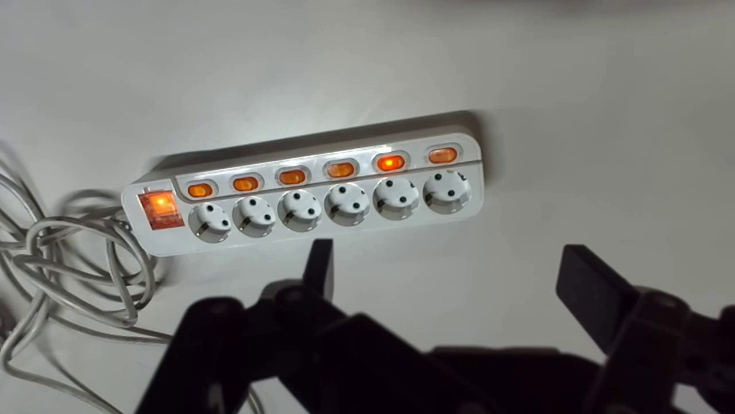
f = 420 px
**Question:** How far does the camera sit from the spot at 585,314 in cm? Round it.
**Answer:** 14

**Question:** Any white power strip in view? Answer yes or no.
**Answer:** Yes

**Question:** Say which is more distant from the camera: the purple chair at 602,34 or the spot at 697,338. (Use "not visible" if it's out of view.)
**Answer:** not visible

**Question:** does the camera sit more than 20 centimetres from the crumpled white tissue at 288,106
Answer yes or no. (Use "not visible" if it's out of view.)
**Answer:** not visible

